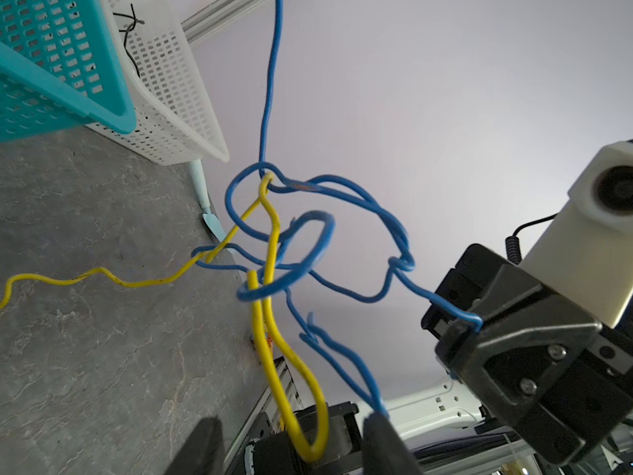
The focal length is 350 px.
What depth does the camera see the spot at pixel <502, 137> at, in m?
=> Approximately 0.741 meters
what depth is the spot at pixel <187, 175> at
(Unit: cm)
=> Approximately 64.3 centimeters
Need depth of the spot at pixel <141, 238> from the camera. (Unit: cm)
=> Approximately 40.9 centimeters
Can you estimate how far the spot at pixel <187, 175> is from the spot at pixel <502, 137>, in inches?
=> Approximately 24.8 inches
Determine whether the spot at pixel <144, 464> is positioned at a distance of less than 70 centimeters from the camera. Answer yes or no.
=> Yes
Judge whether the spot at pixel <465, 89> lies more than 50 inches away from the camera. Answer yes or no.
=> No
